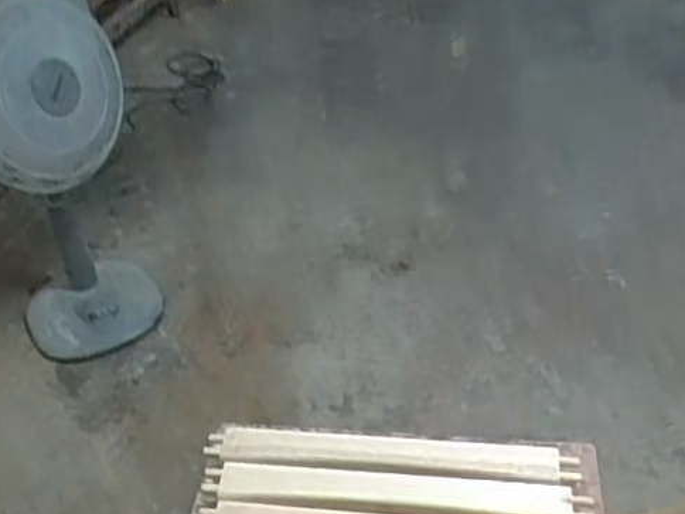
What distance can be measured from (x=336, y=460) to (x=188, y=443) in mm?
1004

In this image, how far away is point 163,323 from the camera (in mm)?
2136

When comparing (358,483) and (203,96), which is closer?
(358,483)

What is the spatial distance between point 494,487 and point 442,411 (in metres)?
0.978

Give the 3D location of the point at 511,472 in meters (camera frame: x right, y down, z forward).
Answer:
(0.178, 0.227, 0.894)

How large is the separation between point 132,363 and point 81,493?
368mm

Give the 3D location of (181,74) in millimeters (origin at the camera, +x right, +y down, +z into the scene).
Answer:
(-538, -611, 2808)

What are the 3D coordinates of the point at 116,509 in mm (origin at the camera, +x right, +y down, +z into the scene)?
(-458, 511, 1684)

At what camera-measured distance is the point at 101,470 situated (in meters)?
1.803

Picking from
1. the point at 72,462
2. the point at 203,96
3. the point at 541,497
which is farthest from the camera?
the point at 203,96

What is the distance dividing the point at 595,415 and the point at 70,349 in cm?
124.4

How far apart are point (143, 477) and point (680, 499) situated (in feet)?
3.571

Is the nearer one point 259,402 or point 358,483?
point 358,483

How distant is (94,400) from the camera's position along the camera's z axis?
1.879 m

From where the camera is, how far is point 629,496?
167.1 cm

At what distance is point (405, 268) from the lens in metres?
2.227

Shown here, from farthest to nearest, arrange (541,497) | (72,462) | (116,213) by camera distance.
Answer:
(116,213)
(72,462)
(541,497)

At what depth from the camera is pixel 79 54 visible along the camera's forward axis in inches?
65.44

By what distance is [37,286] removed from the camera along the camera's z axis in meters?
2.121

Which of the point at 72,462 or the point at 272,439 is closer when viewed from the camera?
the point at 272,439

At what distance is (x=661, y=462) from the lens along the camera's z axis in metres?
1.737

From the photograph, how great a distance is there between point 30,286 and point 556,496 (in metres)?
1.636

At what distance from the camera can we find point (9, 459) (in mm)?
1819
